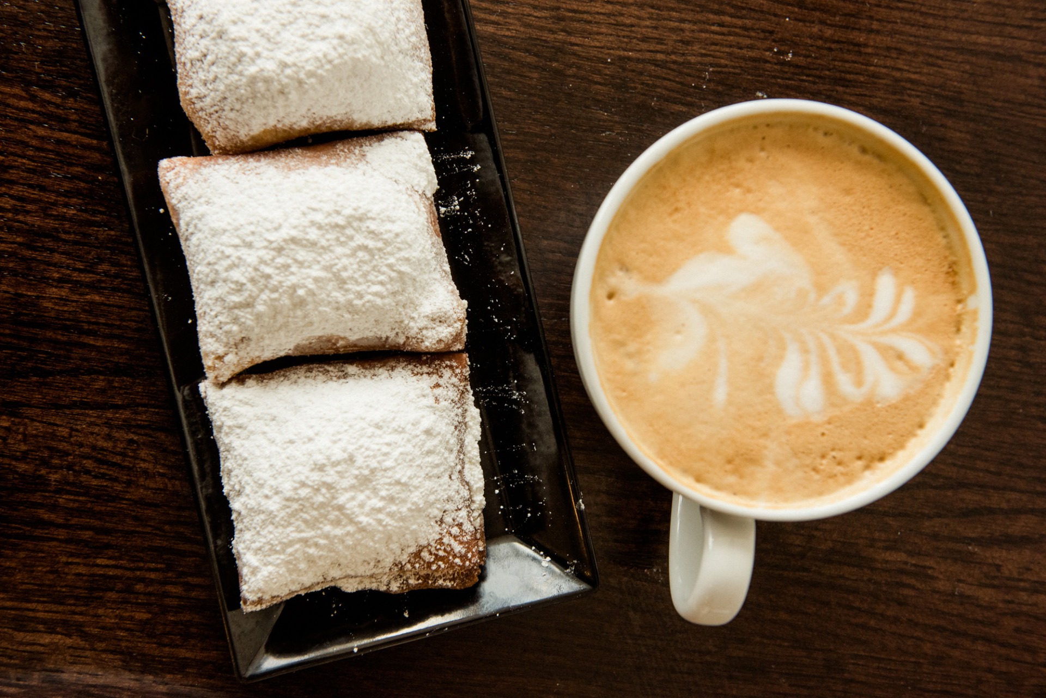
Operator: What's the grasp width for the square fried pastry at column 314, row 251? Answer in centimetres. Number only.
Robot: 6.7
Operator: is the white ceramic cup over 5.1 centimetres wide
Robot: Yes
Operator: Planning a pinch grasp on the cup handle: how wide is it? Answer in centimetres. Number only.
Robot: 2.2
Operator: Please work out how wide the cappuccino is. Answer in centimetres. Number only.
Robot: 9.7
Operator: What's the depth of the cappuccino in this frame? Answer in centimetres. Number only.
Robot: 19.6
